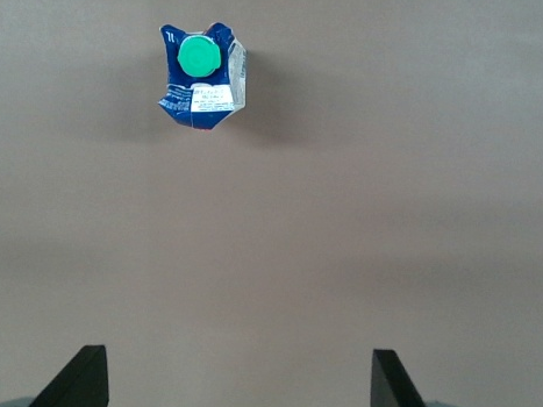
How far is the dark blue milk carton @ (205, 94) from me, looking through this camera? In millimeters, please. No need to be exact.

The camera is 370 mm from the dark blue milk carton @ (205, 94).

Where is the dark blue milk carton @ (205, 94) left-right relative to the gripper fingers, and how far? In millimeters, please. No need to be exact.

From here, 44 mm to the left.

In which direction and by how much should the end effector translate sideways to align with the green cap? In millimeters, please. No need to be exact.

Roughly 47 mm to the left for the green cap.

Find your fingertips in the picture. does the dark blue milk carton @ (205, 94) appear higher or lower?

In the picture, the dark blue milk carton @ (205, 94) appears higher than the fingertips.

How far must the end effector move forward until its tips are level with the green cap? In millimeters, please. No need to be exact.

The green cap: 216 mm.

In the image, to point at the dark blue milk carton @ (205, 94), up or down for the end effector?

Camera frame says up.

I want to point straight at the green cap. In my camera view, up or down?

Looks like up.

